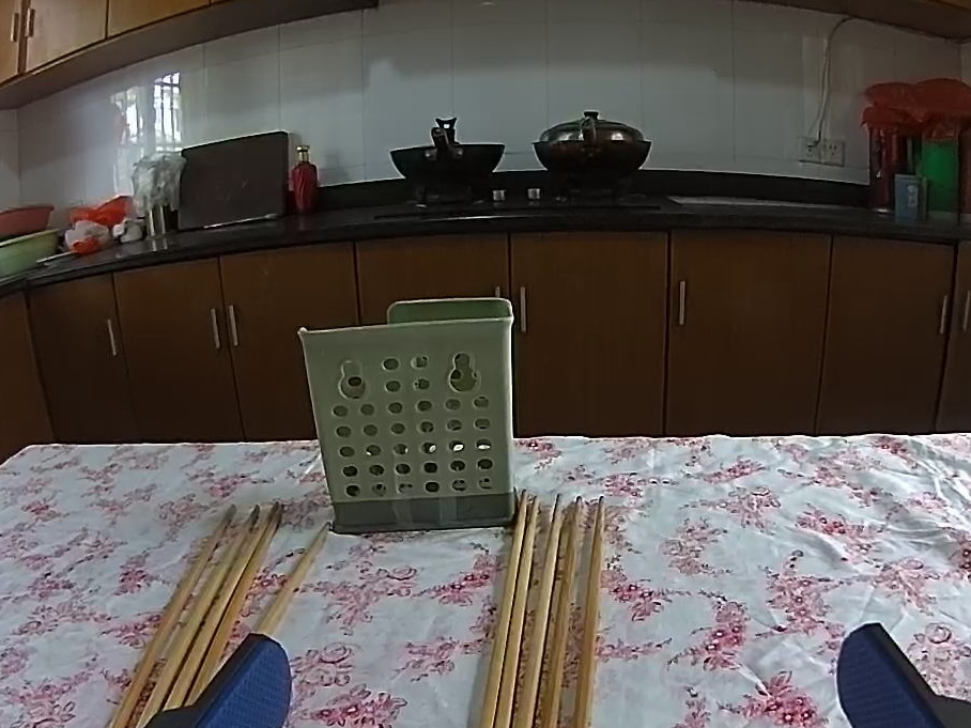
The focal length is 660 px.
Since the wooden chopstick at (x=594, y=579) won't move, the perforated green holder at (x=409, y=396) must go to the right in the image to meet it.
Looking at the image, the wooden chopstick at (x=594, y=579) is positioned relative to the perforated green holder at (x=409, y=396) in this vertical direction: down.
